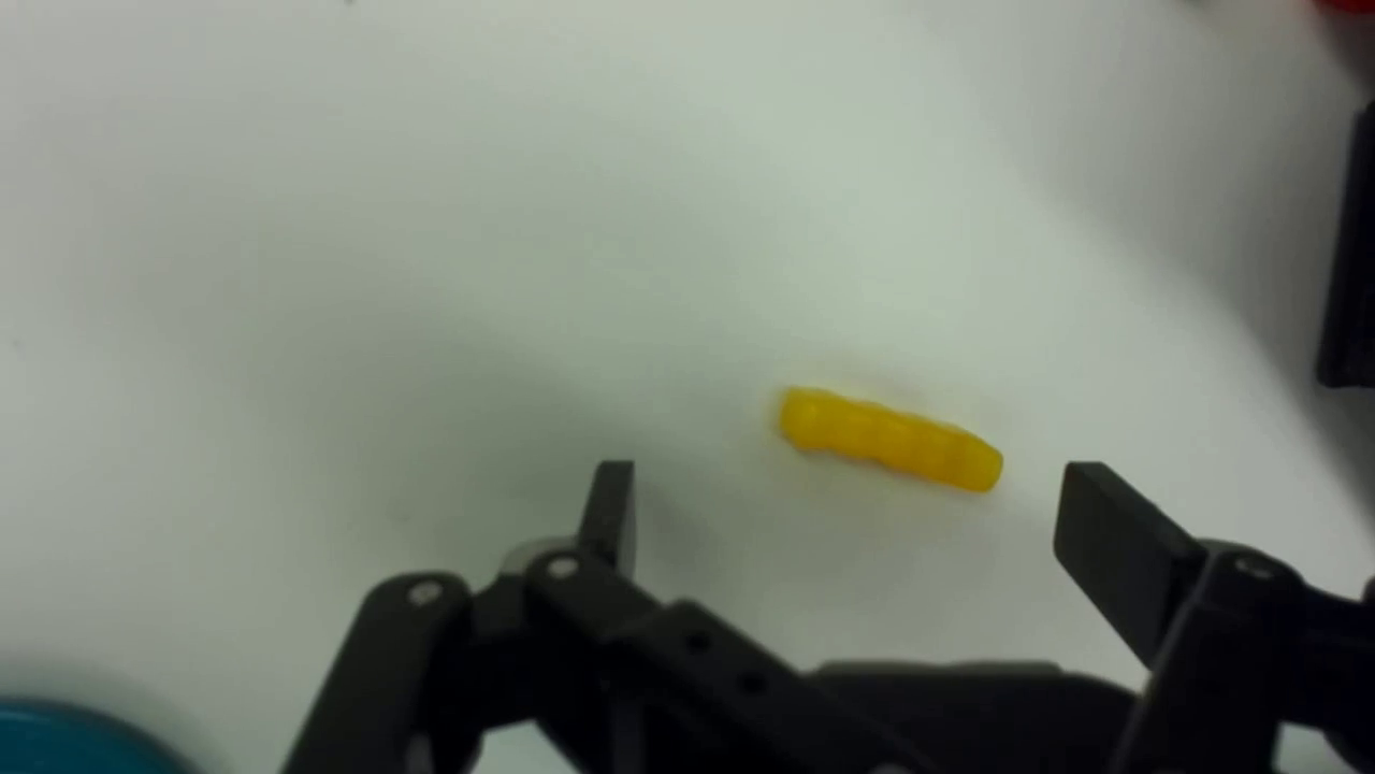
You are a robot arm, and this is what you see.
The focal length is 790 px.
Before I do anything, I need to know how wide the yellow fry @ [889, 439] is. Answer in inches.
0.5 in.
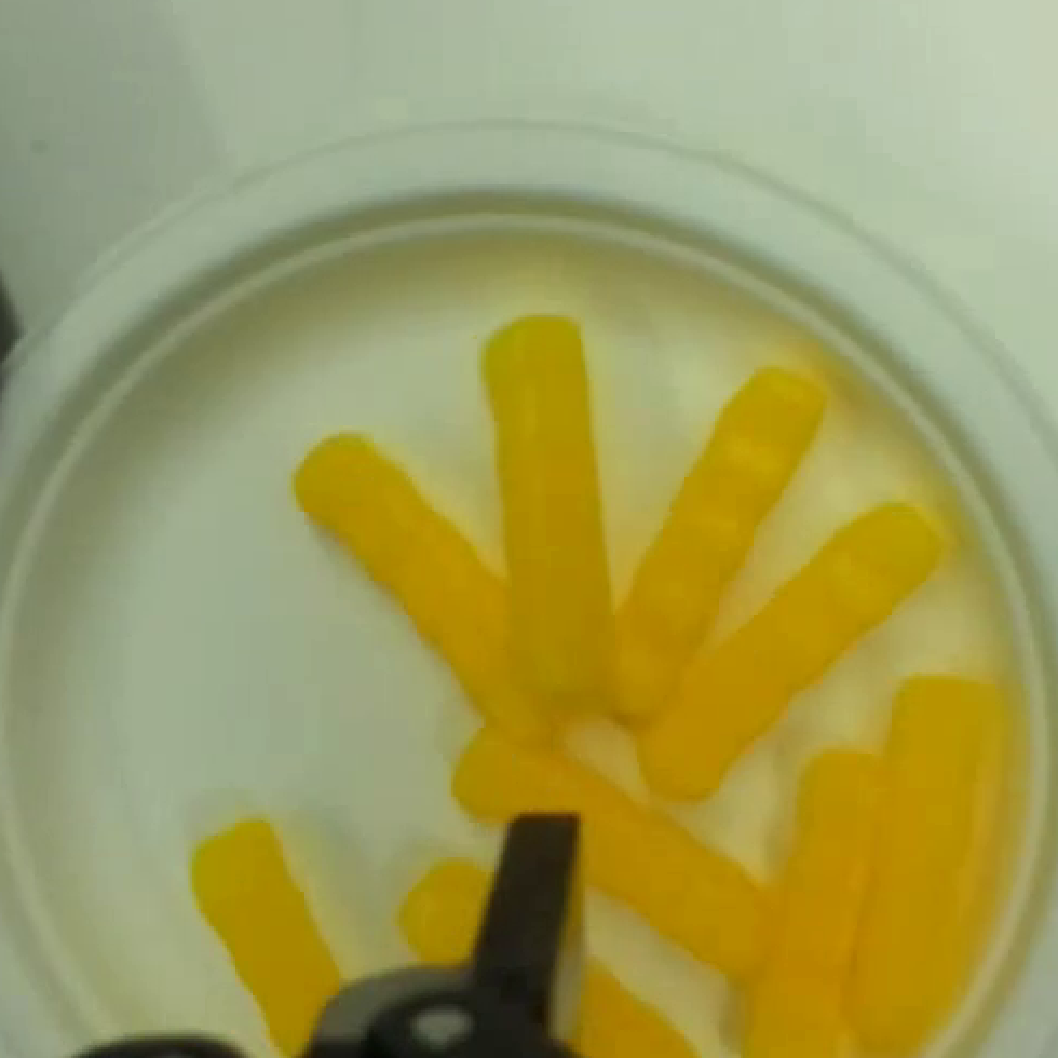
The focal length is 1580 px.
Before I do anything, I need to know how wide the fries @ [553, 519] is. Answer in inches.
0.6 in.
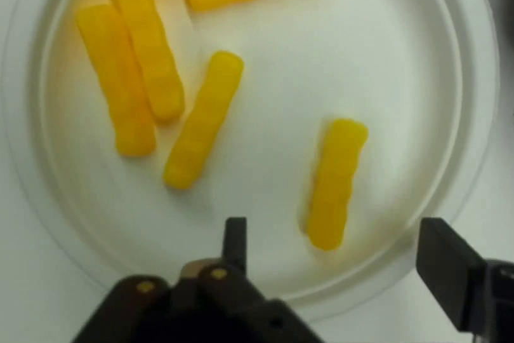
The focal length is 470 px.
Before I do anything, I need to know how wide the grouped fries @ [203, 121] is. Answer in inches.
0.5 in.
